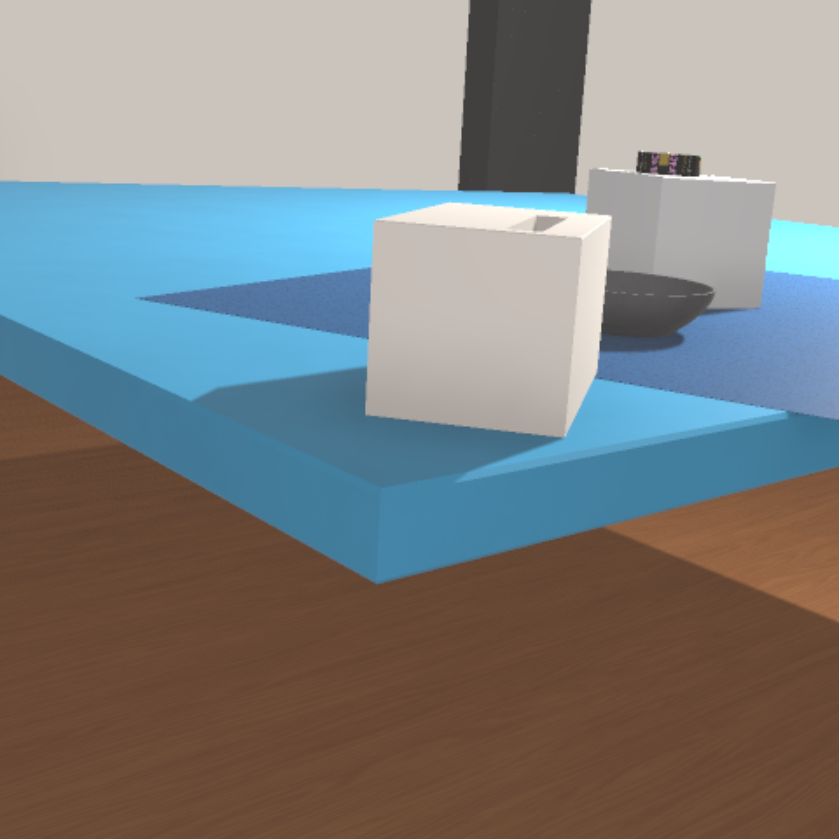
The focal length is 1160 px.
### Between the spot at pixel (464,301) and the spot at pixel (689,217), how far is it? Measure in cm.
35

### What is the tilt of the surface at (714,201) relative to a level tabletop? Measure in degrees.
90

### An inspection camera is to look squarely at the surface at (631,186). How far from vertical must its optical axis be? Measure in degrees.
90

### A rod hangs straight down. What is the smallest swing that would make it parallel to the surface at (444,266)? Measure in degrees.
0

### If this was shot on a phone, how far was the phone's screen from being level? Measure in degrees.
76

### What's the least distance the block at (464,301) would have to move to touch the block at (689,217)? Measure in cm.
21

